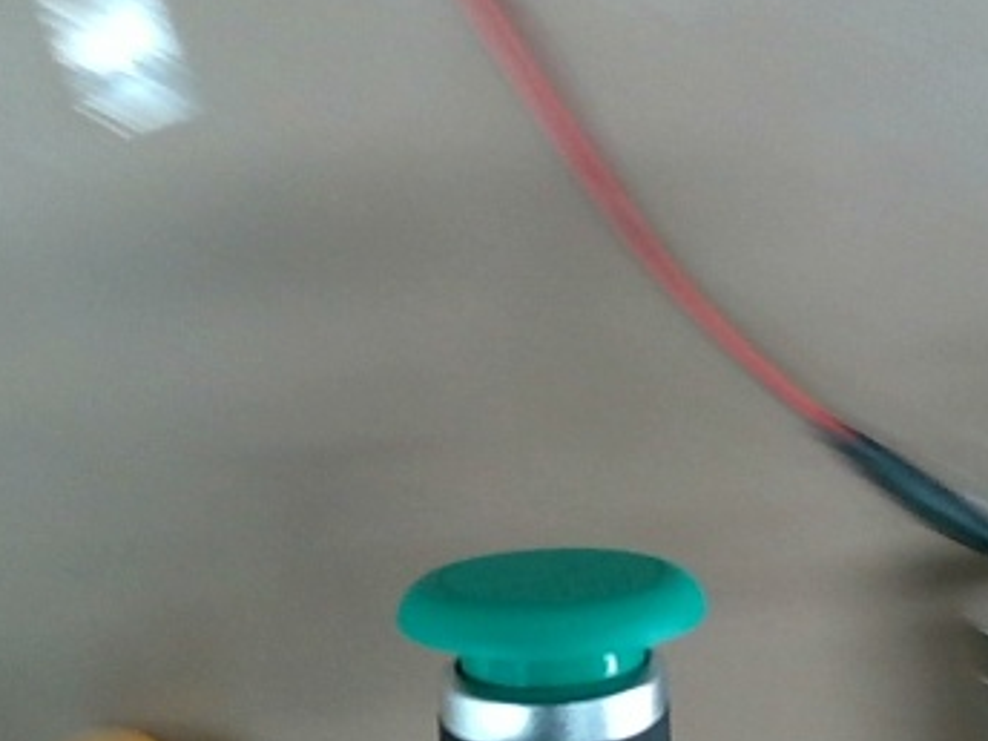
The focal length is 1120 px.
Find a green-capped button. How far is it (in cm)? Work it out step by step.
Location: (541, 621)
Opposite edges: (400, 621), (699, 621)
Apparent size = 699 - 400 = 299 px
True size ~ 3.6 cm
Distance = focal length * true size / apparent size = 1120 * 3.6 / 299 = 13.5 cm
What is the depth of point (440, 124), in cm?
27.1
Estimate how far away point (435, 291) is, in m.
0.283
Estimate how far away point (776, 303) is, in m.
0.280
